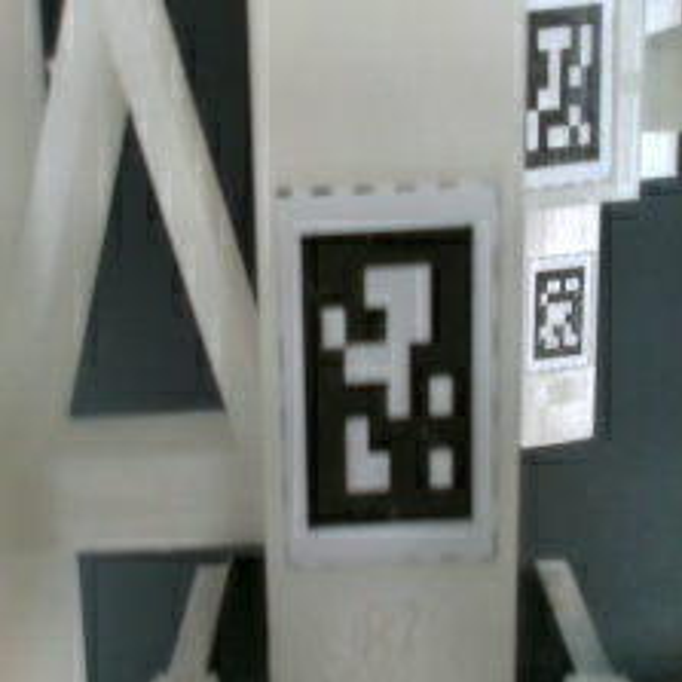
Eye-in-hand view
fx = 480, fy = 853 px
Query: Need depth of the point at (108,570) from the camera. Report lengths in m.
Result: 0.225 m.
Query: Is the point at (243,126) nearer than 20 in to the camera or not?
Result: Yes.
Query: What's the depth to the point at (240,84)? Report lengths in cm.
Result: 20.0 cm.
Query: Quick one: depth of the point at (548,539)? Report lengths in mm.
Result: 226 mm.
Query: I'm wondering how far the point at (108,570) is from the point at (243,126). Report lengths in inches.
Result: 5.1 in.
